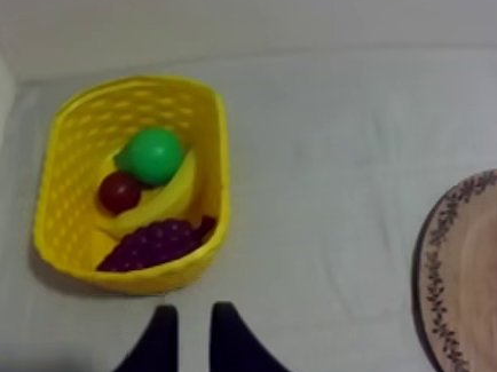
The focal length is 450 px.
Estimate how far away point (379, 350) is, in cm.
40.8
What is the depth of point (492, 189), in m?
0.46
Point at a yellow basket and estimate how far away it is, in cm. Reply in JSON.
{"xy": [56, 195], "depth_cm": 46.9}
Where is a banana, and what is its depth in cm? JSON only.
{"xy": [174, 192], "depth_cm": 49.5}
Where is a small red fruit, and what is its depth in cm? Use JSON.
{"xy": [118, 191], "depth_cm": 50.4}
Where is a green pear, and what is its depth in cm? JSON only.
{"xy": [151, 155], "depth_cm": 50.2}
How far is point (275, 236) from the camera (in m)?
0.49
